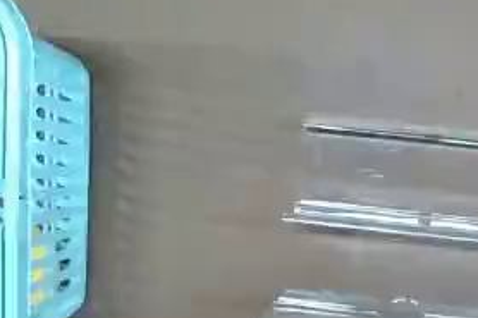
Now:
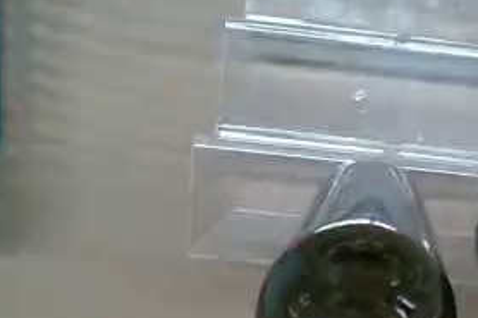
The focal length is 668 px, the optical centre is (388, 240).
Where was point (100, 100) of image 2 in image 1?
[172, 264]
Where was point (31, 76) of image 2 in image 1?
[115, 242]
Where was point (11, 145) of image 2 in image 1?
[96, 301]
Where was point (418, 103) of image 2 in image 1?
[444, 267]
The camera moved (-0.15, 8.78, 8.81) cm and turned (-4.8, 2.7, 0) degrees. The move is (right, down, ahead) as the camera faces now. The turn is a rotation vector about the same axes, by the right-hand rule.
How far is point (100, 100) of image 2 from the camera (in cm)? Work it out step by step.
In image 1: (172, 264)
Lens distortion: small
Without the rotation = (172, 264) rotated by (4.8, -2.7, 0) degrees = (137, 208)
Shift in y = 208 - 100 = 108 px
Pixels from centre = 208 - 240 = -32 px
Depth = (focal length · move down - pixels from centre · move ahead) / shift = (668 · 8.78 - (-32) · 8.81) / 108 = (5865.04 - (-281.92)) / 108 = 6146.96 / 108 = 56.9 cm
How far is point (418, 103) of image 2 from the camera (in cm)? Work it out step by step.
In image 1: (444, 267)
Lens distortion: small
Without the rotation = (444, 267) rotated by (4.8, -2.7, 0) degrees = (412, 211)
Shift in y = 211 - 103 = 108 px
Pixels from centre = 211 - 240 = -29 px
Depth = (focal length · move down - pixels from centre · move ahead) / shift = (668 · 8.78 - (-29) · 8.81) / 108 = (5865.04 - (-255.49)) / 108 = 6120.53 / 108 = 56.7 cm
